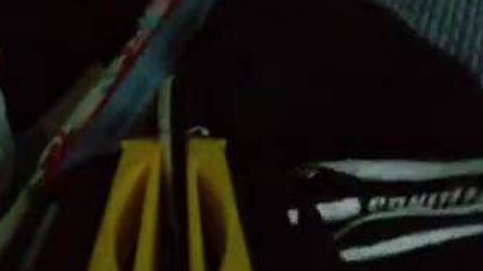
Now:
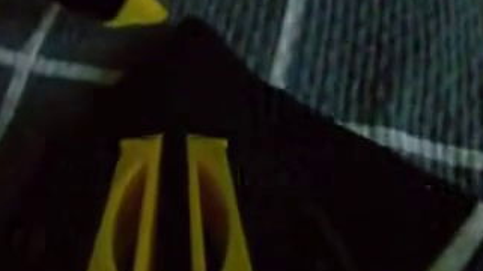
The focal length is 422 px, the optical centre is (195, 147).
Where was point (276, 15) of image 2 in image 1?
out of view
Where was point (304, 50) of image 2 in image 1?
out of view
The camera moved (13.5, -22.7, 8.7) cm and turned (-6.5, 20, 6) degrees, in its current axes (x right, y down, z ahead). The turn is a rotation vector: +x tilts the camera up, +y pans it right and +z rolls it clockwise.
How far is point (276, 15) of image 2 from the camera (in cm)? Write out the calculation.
Same point in image 1: out of view, so can't triangulate
Depth by eye: about 29.8 cm
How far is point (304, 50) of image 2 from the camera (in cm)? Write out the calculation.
Same point in image 1: out of view, so can't triangulate
Depth by eye: about 28.5 cm
